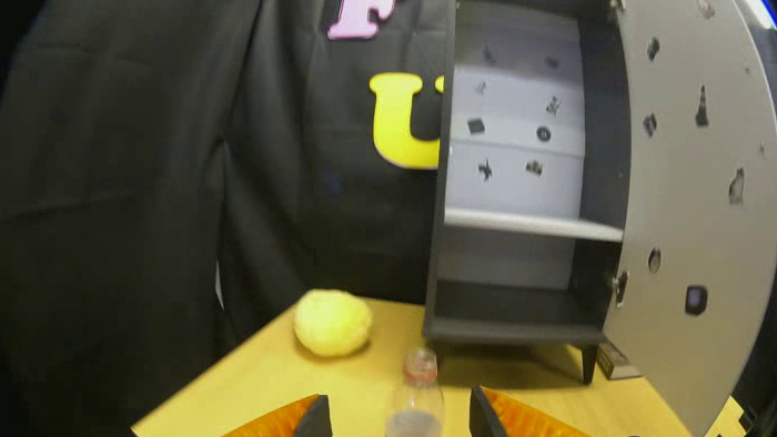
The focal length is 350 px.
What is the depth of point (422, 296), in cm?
107.0
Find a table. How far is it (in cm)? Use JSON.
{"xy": [246, 388], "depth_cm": 50.3}
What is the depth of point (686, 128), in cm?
33.4
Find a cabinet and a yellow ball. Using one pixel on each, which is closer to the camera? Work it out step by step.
Cabinet: at (518, 155), depth: about 79.2 cm
Yellow ball: at (333, 323), depth: about 64.1 cm
Compare the depths: 64.1 < 79.2
Answer: yellow ball
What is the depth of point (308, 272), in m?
1.125
